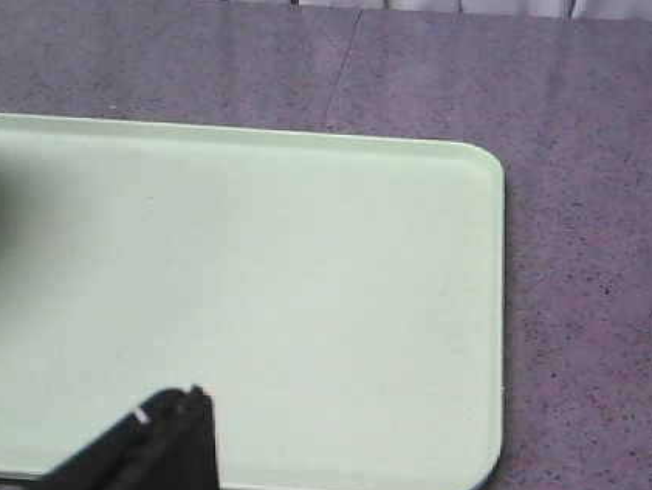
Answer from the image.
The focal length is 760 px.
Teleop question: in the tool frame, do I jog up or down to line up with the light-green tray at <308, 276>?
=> Shift down.
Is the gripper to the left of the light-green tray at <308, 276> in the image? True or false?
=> False
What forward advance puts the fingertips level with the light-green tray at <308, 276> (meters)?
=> Close to 0.285 m.
